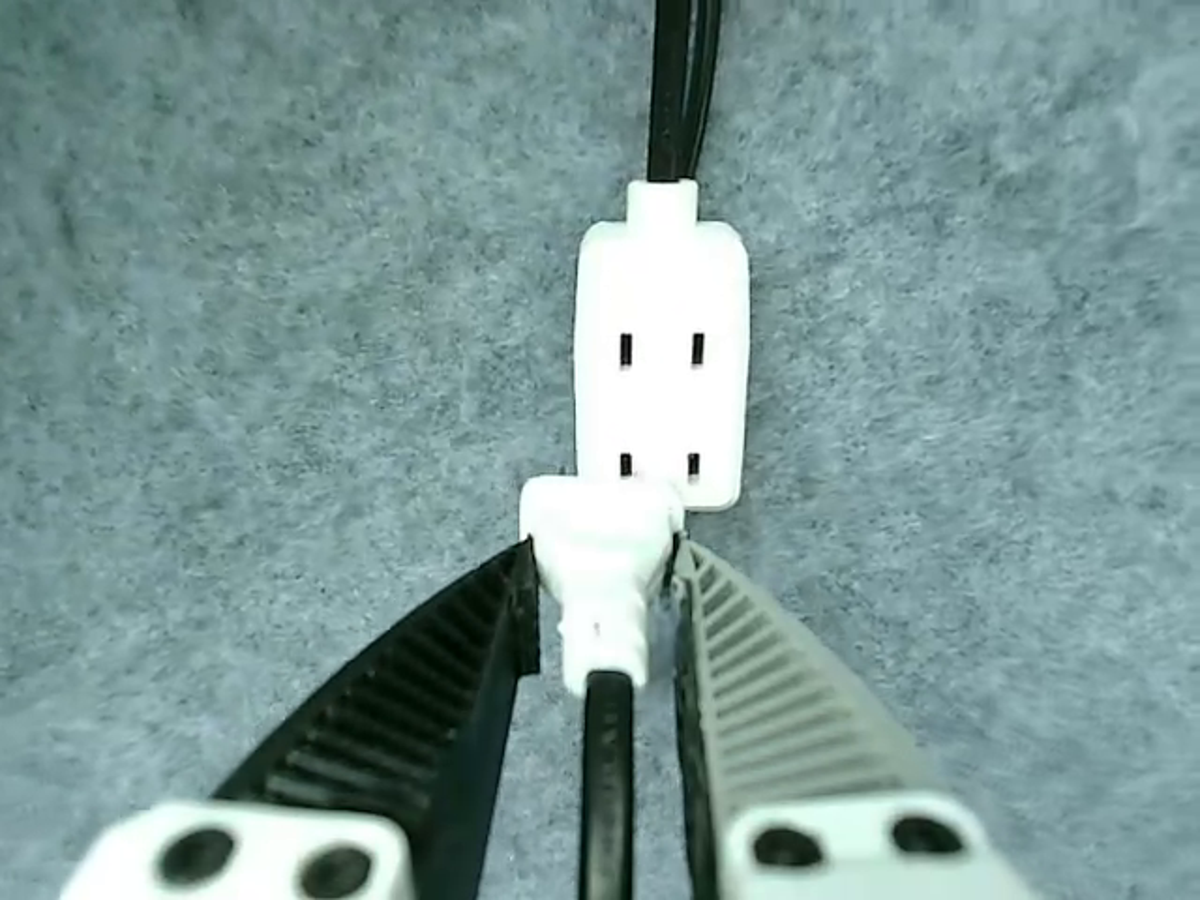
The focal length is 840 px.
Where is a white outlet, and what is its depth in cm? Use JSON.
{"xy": [662, 357], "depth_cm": 14.3}
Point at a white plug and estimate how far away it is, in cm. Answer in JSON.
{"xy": [595, 554], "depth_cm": 12.8}
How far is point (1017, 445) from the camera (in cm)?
16.8
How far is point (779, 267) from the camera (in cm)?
15.9
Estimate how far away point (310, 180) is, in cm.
15.8
